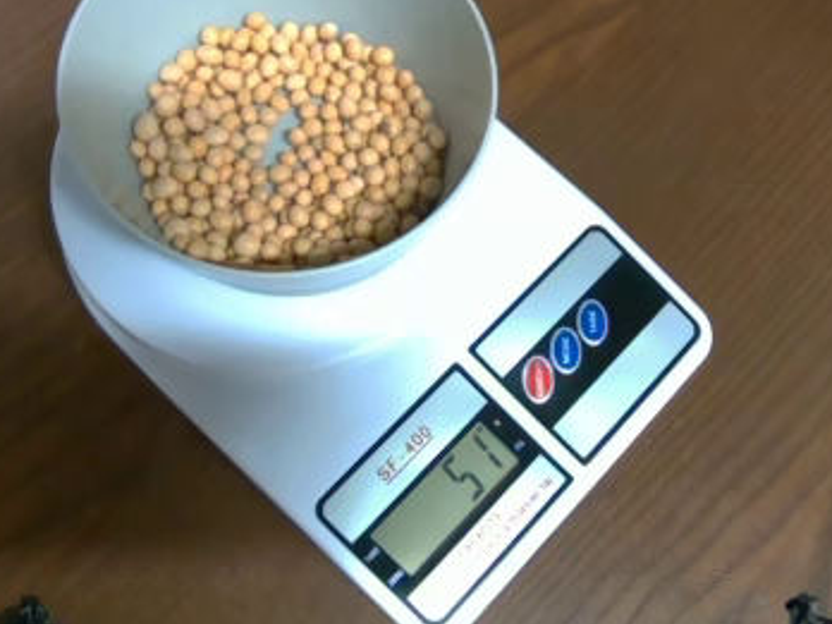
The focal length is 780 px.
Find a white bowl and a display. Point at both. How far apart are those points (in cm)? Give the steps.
White bowl: at (395, 1), depth: about 24.2 cm
Display: at (460, 484), depth: about 25.3 cm
Difference in the image plane: about 15.4 cm
Depth difference = 25.3 - 24.2 = 1.1 cm
Total distance = sqrt(difference in the image plane^2 + depth difference^2) = sqrt(15.4^2 + 1.1^2) = 15.4 cm
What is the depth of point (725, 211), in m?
0.31
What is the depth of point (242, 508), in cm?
26.3
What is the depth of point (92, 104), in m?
0.22
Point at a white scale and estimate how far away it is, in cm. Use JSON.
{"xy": [429, 398], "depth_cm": 25.7}
